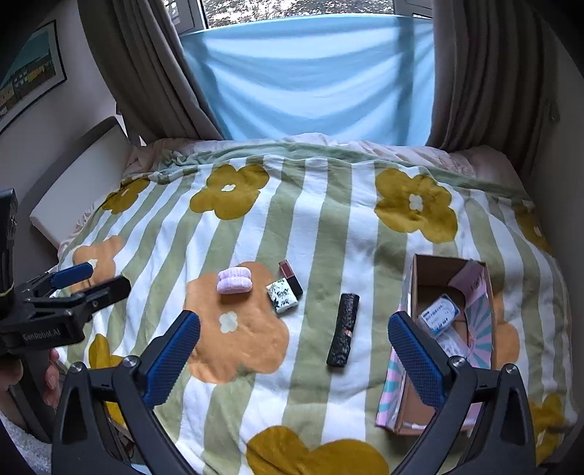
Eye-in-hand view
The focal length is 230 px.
distance camera pixel (x=323, y=251)
Report lengths in cm. Reply in plain English.
From the viewpoint of this photo, pixel (x=323, y=251) is 50.5 cm away.
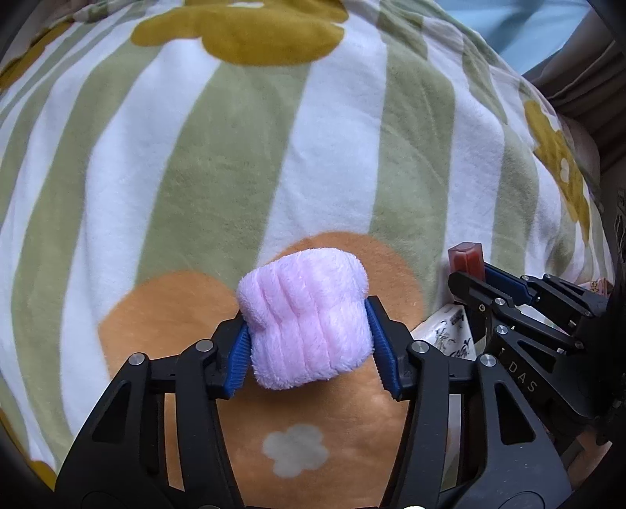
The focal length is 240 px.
distance camera pixel (x=136, y=232)
Report lengths in cm. Reply in plain English.
From the viewpoint of this photo, pixel (x=136, y=232) is 10.7 cm away.
